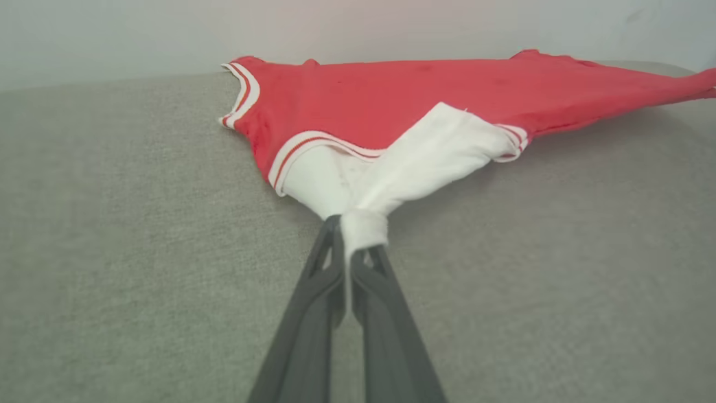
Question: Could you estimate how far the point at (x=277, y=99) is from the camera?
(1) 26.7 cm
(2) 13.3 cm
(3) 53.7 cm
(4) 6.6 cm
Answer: 1

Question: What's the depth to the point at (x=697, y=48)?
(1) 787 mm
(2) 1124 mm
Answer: 1

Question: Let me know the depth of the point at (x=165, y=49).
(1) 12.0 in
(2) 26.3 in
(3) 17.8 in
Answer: 3

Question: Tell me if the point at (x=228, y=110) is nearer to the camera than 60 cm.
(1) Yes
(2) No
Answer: 1

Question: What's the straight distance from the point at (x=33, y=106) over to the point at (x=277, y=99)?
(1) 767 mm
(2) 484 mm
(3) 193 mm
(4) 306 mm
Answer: 3

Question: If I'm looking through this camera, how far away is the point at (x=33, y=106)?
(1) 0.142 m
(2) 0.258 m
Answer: 2

